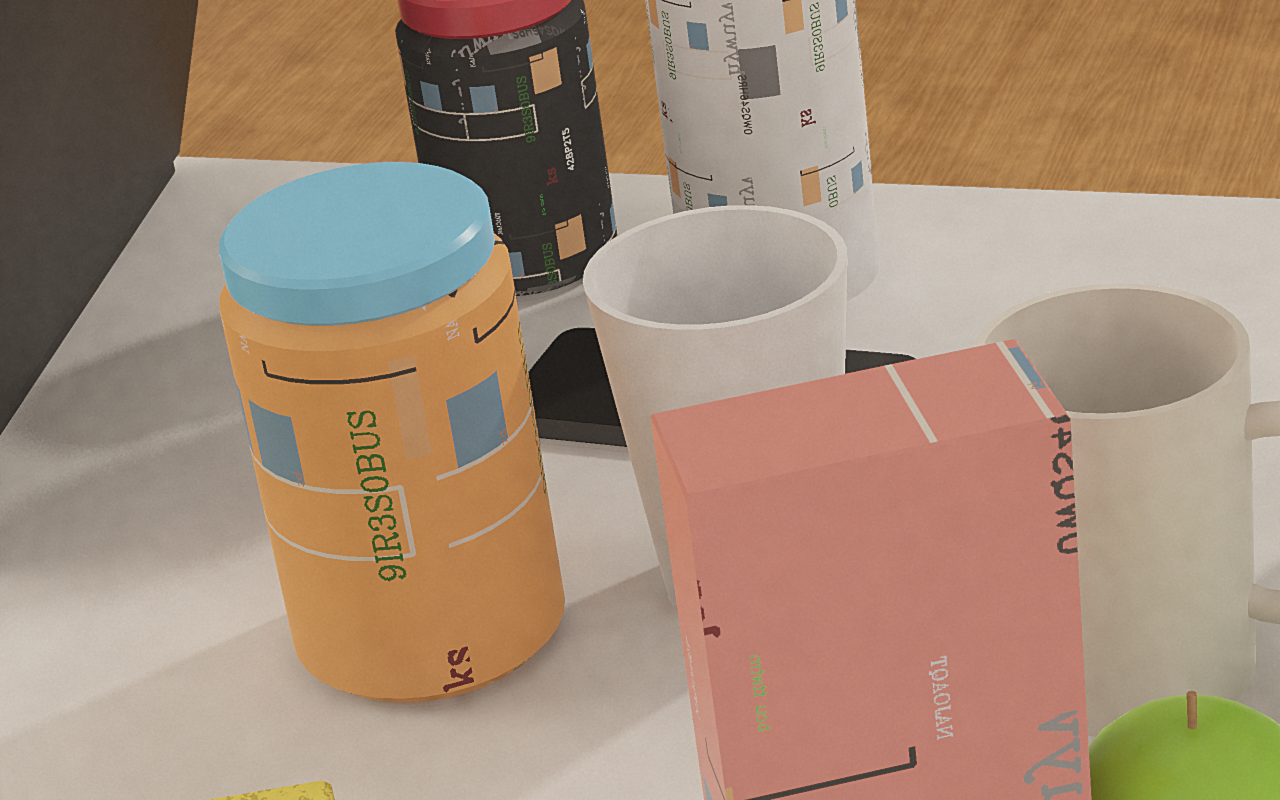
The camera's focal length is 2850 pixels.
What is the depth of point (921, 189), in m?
1.140
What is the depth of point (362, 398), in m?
0.814
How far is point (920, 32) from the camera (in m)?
3.178
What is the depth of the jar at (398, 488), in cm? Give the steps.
Real size ≈ 16.3 cm
Endpoints: (345, 167), (433, 699)
Size in pixels = √((433 - 345)² + (699 - 167)²) = 539 px
Distance from the camera = focal length × real size / size in pixels = 2850 × 16.3 / 539 = 86.2 cm
